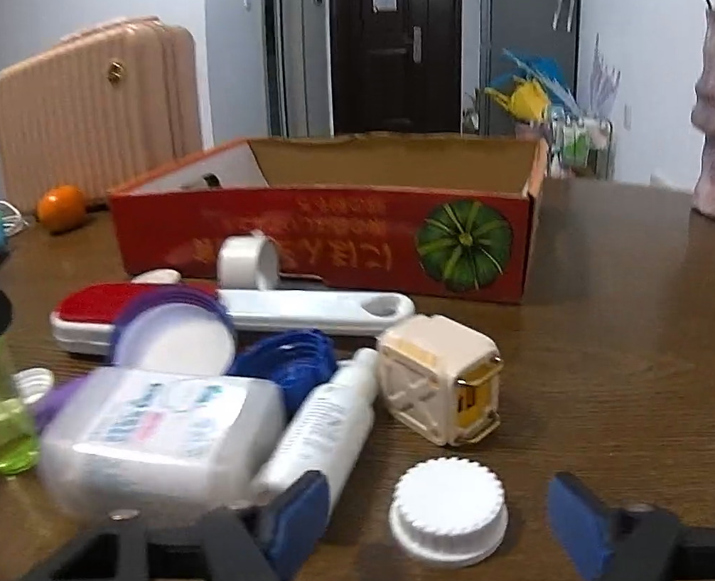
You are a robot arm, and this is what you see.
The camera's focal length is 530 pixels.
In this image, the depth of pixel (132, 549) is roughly 7.9 cm.
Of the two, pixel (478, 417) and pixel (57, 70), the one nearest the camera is pixel (478, 417).
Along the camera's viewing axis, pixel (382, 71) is 454.7 cm out.
